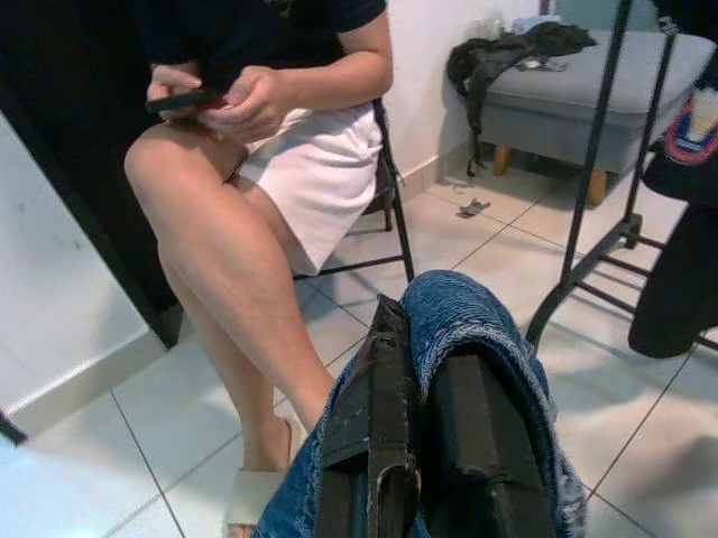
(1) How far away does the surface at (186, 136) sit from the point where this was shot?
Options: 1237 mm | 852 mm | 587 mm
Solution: 587 mm
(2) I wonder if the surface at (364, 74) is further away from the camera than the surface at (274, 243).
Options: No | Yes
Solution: Yes
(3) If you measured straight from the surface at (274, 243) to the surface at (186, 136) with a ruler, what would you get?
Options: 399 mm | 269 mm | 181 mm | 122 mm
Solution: 181 mm
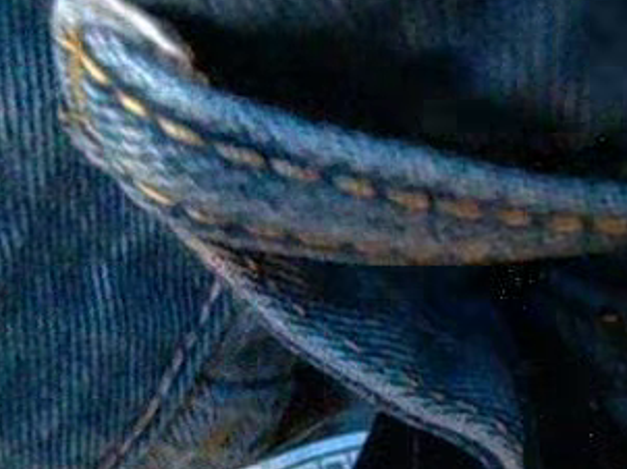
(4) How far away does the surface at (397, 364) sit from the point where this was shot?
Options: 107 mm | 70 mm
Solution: 70 mm
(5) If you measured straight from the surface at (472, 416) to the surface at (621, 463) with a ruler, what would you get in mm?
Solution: 13 mm
